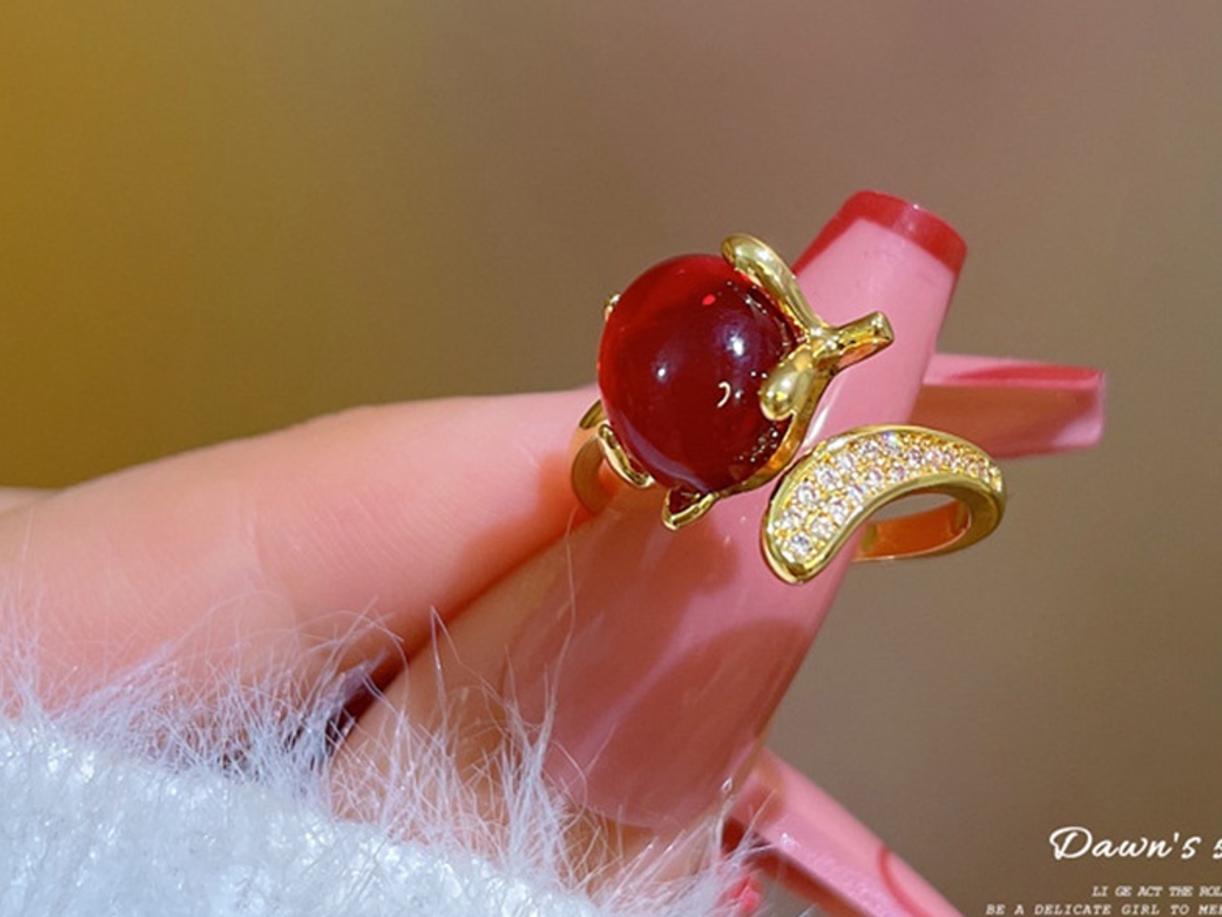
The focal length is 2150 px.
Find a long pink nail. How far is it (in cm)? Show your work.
Position in the image: (711, 587)
Endpoints: (575, 797), (926, 212)
Size in pixels = √((926 - 575)² + (797 - 212)²) = 682 px
Actual size ≈ 3.4 cm
Depth = focal length · actual size / size in pixels = 2150 · 3.4 / 682 = 10.7 cm
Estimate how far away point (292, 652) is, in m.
0.12
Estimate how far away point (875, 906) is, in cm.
12.0
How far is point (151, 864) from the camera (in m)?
0.10
